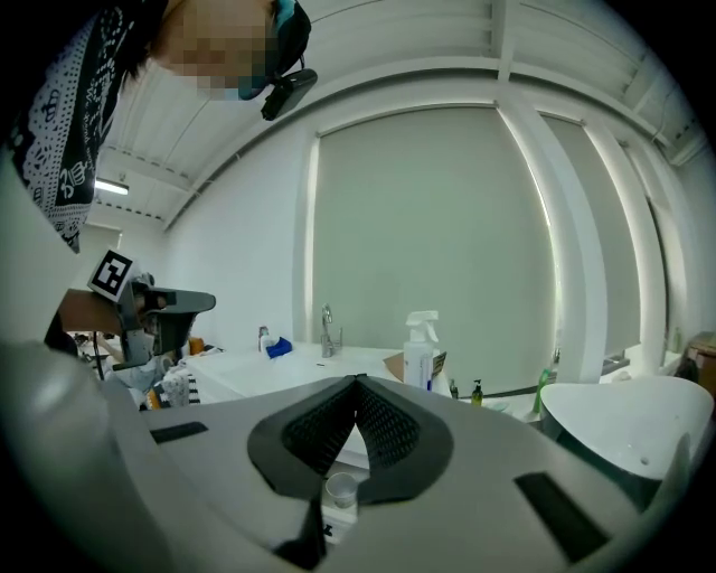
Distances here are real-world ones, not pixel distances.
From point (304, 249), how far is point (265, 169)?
92.0 centimetres

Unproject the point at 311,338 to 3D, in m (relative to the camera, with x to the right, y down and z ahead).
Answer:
(-0.315, 0.320, 1.105)

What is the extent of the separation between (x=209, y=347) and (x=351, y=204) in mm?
1733

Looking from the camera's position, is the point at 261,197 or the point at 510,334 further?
the point at 261,197

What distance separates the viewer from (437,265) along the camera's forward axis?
0.881 m

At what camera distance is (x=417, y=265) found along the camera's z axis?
36.07 inches

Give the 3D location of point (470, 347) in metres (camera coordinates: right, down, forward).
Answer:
(0.624, 0.308, 0.803)

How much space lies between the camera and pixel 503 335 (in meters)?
0.745

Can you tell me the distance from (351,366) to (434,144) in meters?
1.483

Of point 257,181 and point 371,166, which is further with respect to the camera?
point 257,181

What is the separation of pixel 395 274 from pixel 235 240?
134.5 centimetres

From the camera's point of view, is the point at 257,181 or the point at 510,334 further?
the point at 257,181

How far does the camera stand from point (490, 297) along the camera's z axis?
782mm

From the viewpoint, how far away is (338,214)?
3.593 ft

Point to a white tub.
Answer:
(627, 414)

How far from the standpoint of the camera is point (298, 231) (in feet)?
3.391

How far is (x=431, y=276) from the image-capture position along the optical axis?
35.05 inches

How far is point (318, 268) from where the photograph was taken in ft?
3.678

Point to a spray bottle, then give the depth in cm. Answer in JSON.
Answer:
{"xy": [421, 349], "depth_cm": 30.8}
